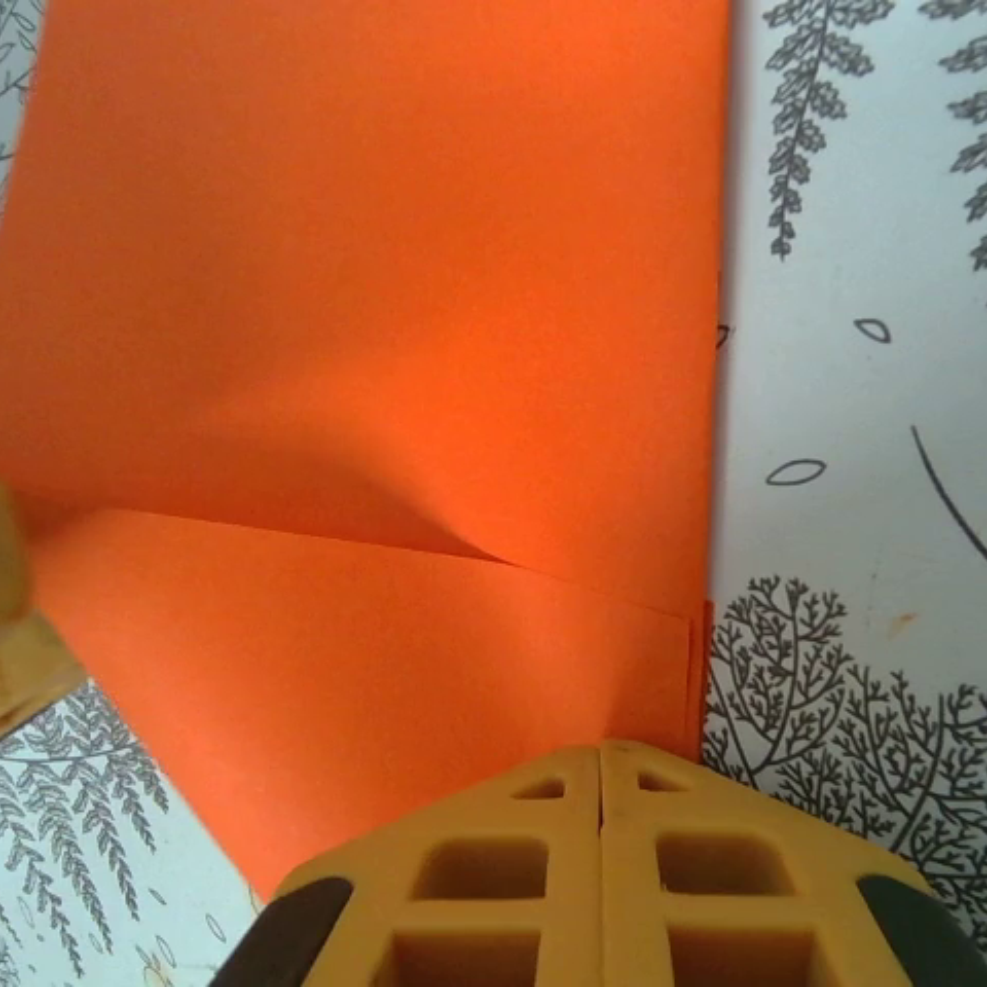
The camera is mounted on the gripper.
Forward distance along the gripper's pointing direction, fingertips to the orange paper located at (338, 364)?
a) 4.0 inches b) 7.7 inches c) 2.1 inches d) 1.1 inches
d)
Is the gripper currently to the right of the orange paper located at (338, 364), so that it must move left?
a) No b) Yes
b)
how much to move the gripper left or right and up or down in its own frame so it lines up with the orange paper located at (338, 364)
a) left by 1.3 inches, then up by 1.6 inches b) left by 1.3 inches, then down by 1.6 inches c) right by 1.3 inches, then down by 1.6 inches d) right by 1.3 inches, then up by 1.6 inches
a)
